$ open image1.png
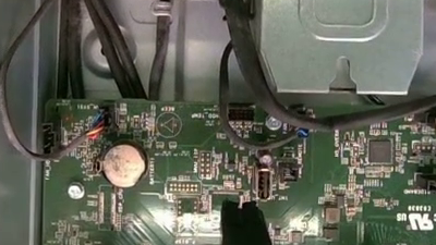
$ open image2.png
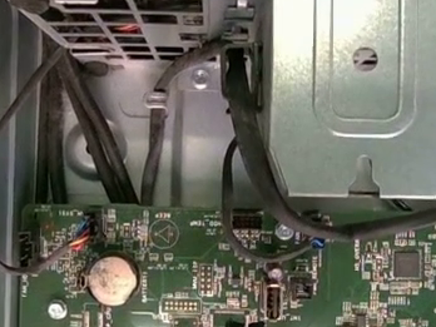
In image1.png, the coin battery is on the left.
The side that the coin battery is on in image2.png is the left.
